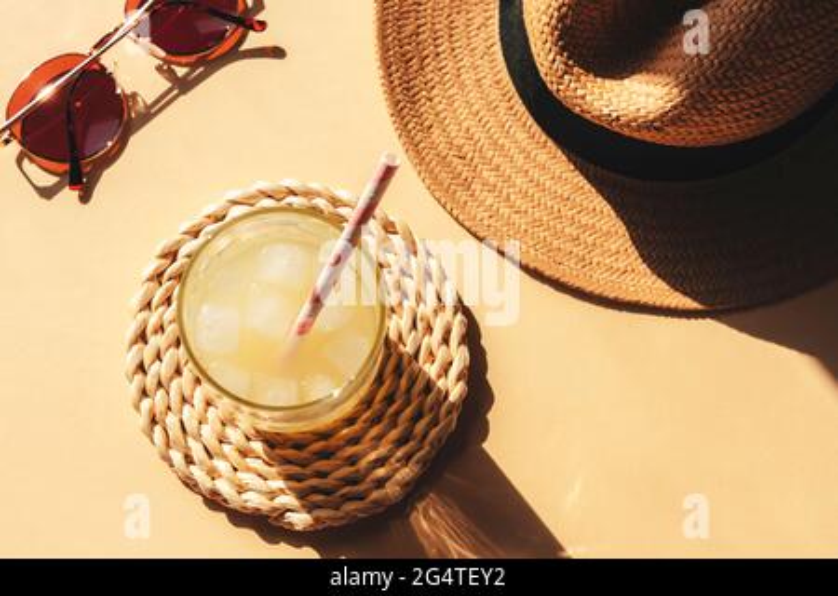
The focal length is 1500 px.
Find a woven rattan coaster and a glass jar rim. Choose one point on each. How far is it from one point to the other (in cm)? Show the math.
Woven rattan coaster: at (328, 453), depth ≈ 61.1 cm
Glass jar rim: at (321, 399), depth ≈ 57.0 cm
Offset in the image plane ≈ 2.5 cm
Depth offset = 61.1 − 57.0 = 4.1 cm
Straight-line distance = √(offset in the image plane² + depth offset²) = √(2.5² + 4.1²) = 4.8 cm
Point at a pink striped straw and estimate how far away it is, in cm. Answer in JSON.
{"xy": [343, 252], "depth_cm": 53.3}
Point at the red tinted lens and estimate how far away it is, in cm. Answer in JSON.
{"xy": [69, 108], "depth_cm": 68.5}
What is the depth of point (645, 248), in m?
0.642
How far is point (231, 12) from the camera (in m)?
0.696
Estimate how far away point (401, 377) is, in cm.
61.5
